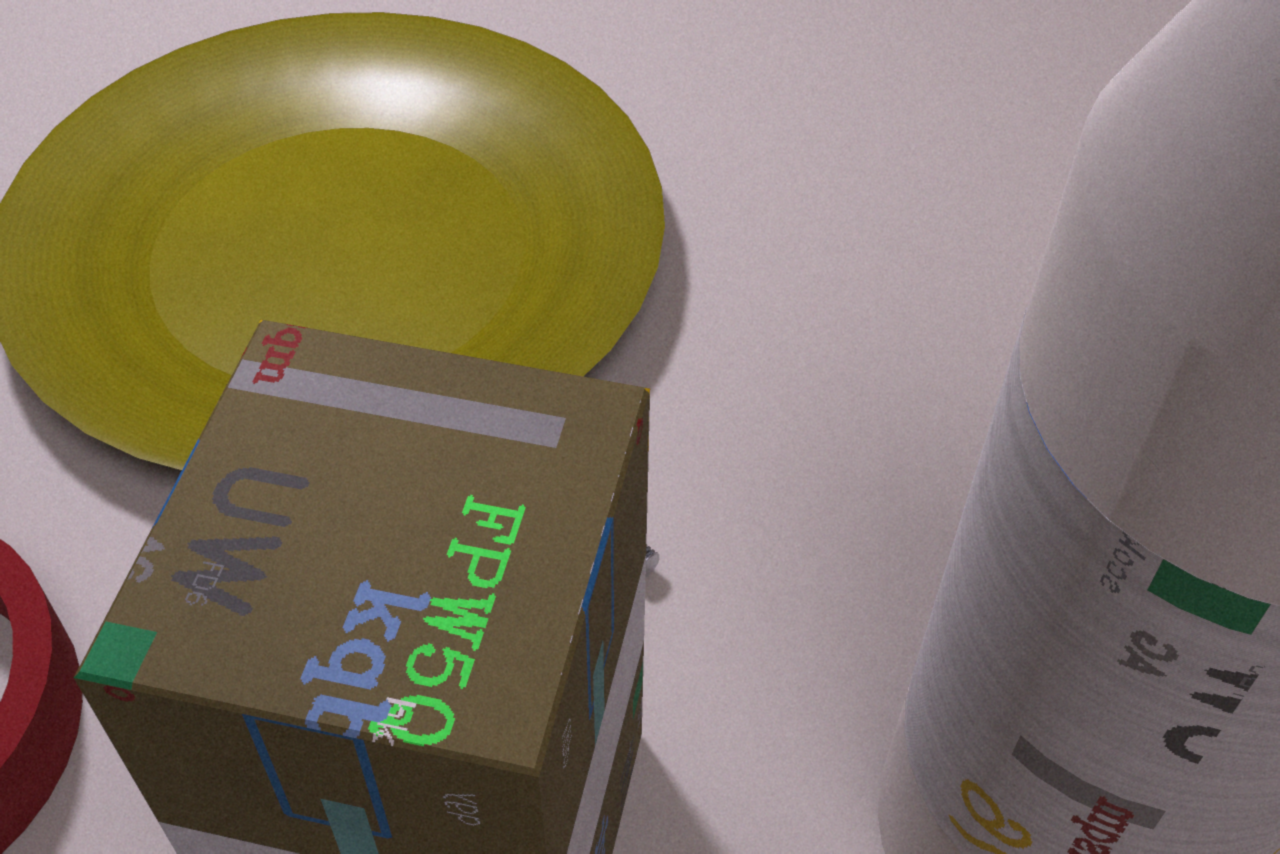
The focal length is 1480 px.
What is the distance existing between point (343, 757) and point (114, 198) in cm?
27.8

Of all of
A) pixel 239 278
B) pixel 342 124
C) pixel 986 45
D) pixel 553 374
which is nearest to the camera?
pixel 553 374

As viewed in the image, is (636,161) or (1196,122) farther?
(636,161)

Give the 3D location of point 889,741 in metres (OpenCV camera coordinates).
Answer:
(0.057, 0.072, 0.340)

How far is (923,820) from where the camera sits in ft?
0.959

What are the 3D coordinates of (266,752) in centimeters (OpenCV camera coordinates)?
(-5.4, 4.7, 21.5)

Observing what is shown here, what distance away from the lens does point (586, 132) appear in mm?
450

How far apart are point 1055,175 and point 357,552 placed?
0.311m

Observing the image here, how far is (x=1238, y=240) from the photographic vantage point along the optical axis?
16.2cm

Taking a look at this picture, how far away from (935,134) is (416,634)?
31.5cm

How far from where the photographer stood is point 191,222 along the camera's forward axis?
439mm

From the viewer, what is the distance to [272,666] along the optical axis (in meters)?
0.210

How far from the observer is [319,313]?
0.417 m

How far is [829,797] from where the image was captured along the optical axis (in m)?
0.331

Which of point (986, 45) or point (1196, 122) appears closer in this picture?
point (1196, 122)

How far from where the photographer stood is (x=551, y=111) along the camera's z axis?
0.458 meters

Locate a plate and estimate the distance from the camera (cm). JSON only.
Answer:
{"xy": [320, 216], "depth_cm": 44.1}

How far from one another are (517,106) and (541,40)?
51mm
